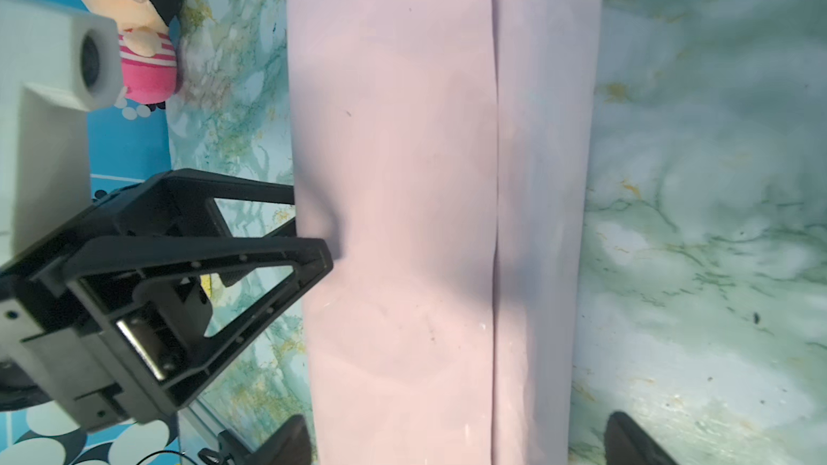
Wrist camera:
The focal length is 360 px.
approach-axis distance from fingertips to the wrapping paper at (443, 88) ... 3 inches
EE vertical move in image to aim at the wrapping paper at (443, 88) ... Up
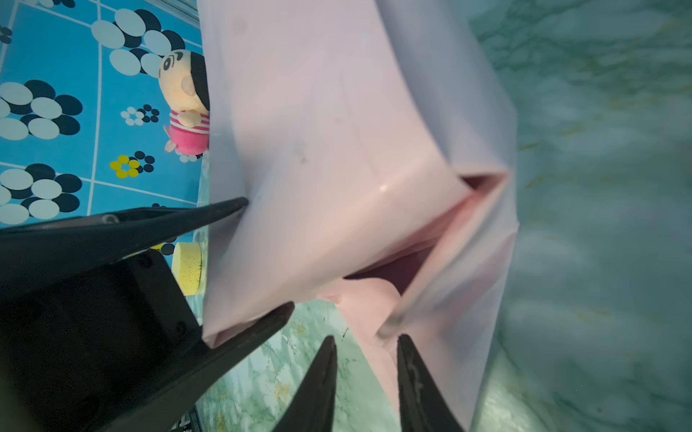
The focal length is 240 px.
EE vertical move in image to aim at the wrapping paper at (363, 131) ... Up
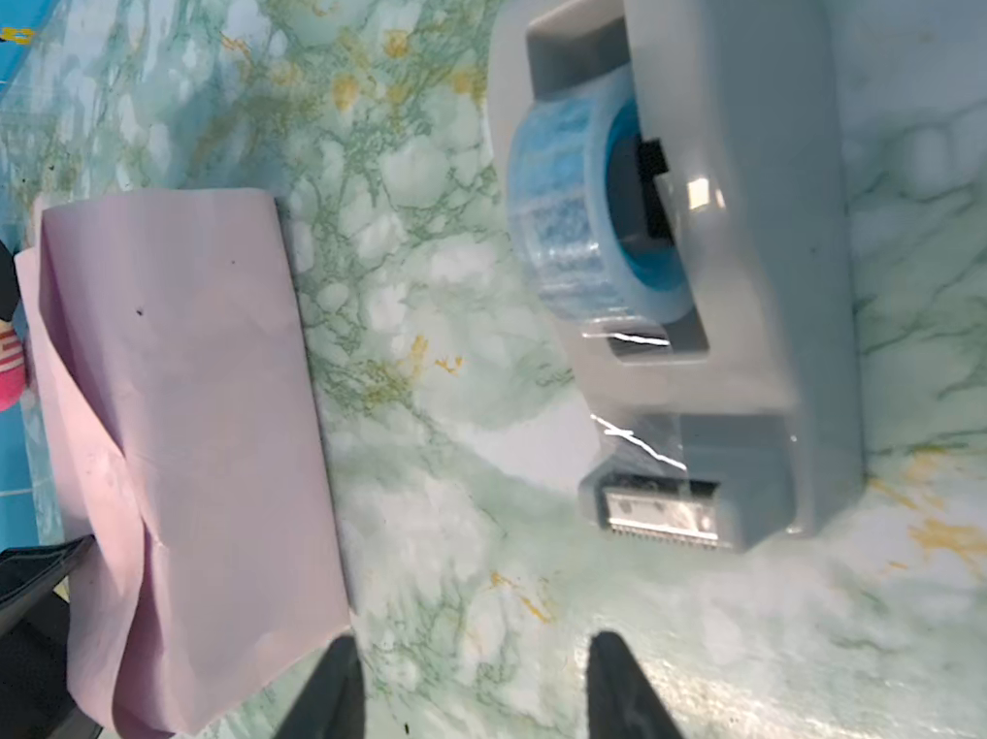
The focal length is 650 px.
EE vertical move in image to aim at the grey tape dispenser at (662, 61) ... Up
